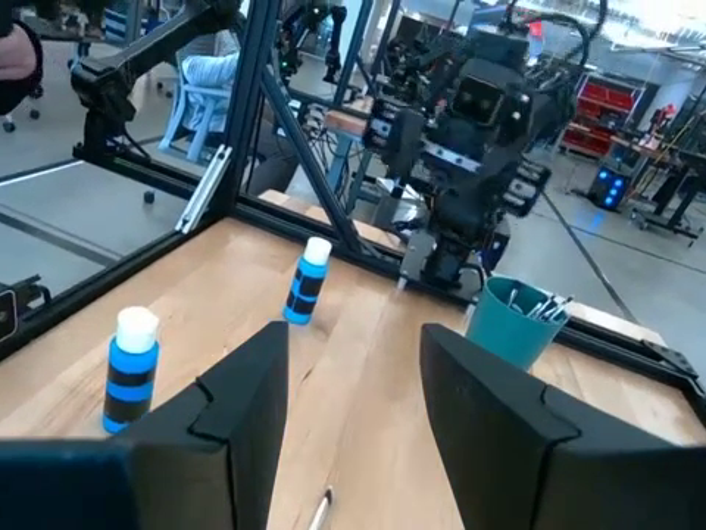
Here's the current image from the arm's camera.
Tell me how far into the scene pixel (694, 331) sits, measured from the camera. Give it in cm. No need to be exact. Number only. 343
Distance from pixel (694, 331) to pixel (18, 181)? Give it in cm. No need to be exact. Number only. 432
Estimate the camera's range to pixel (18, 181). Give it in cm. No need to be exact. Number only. 237
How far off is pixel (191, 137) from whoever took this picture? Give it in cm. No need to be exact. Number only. 234
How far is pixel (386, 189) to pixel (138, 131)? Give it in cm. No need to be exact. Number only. 193
